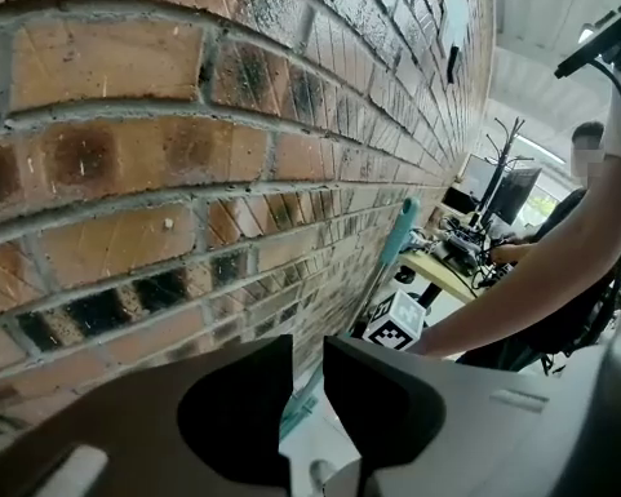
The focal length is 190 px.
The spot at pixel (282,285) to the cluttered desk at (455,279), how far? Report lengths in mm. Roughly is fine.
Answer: 784
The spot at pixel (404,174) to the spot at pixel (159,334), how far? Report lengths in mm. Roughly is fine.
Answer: 605
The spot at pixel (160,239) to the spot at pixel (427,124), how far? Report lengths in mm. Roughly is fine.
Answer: 620
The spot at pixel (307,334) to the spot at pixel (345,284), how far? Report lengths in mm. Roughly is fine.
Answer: 213
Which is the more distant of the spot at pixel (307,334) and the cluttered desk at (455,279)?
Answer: cluttered desk at (455,279)
